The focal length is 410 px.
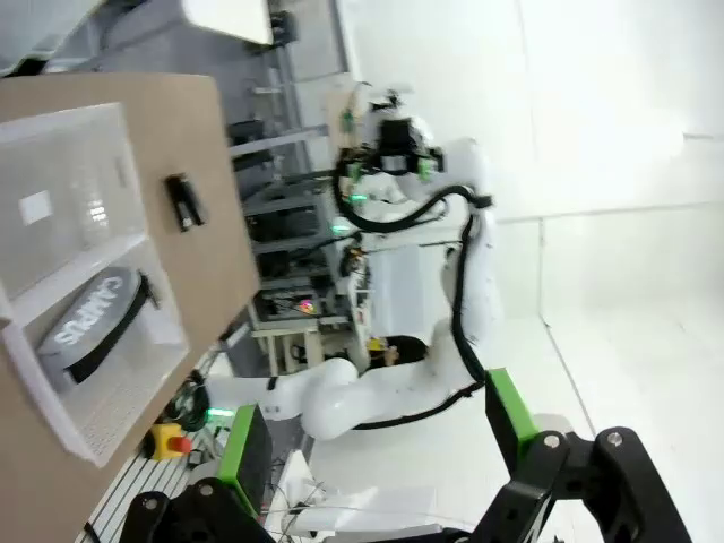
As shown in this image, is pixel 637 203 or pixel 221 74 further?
pixel 637 203

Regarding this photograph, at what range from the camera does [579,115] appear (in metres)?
3.40

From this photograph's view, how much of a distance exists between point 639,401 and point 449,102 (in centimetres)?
319.3

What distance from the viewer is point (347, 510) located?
40.64 inches

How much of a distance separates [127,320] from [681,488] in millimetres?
3274

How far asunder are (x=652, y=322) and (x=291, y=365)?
372.9 cm

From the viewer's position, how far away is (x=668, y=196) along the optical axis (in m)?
3.54

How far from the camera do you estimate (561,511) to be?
202.7 centimetres

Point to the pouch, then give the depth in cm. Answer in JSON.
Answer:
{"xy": [101, 327], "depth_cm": 45.9}

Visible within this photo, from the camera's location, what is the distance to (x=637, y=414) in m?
2.74

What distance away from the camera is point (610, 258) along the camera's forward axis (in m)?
3.98

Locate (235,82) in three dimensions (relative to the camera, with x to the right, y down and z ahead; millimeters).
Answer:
(-990, -1511, 2824)

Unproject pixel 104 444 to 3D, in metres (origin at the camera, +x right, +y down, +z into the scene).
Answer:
(-0.347, 0.222, 0.442)

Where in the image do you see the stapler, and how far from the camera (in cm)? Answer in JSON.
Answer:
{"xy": [182, 201], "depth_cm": 76.4}

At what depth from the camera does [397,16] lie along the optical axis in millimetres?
3267

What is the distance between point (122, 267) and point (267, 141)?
6.128 feet

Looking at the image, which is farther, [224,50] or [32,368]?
[224,50]

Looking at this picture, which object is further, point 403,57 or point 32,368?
point 403,57

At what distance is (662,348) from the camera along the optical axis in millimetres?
3281
